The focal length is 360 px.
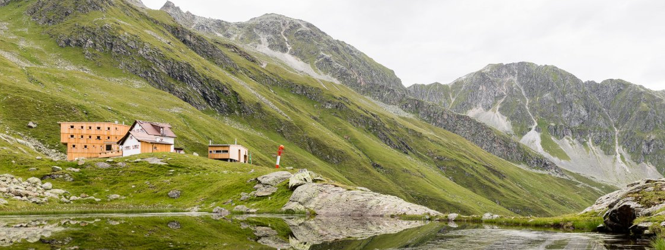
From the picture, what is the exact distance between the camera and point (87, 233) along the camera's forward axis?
26.7 meters

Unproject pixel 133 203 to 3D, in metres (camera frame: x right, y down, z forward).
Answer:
(-35.68, 14.09, 65.90)

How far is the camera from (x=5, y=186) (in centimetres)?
5810

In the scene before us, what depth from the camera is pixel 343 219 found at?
161 ft

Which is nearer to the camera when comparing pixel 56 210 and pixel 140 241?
pixel 140 241

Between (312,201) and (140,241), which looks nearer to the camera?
(140,241)

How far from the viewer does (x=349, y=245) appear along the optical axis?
79.6 feet

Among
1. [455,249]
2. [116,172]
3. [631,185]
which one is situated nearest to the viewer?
[455,249]

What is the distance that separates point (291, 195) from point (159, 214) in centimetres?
2235

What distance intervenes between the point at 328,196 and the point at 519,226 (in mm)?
30691

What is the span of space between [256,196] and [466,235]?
43489 millimetres

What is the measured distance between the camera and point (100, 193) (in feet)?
228

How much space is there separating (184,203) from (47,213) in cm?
2167

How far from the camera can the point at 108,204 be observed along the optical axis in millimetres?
63107

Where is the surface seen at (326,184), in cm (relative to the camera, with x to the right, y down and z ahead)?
(-103, 1122, 6777)

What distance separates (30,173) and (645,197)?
93177mm

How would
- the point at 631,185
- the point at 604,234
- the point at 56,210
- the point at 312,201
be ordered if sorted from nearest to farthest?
the point at 604,234 < the point at 631,185 < the point at 56,210 < the point at 312,201

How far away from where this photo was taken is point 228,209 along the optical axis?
6113 cm

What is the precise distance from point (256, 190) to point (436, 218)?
33377 millimetres

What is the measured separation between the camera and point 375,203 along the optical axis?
62.2 m

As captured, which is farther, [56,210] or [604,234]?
[56,210]

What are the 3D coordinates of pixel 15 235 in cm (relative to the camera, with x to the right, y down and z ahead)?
(-2212, 772, 2577)

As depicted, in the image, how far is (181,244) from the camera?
73.3 feet
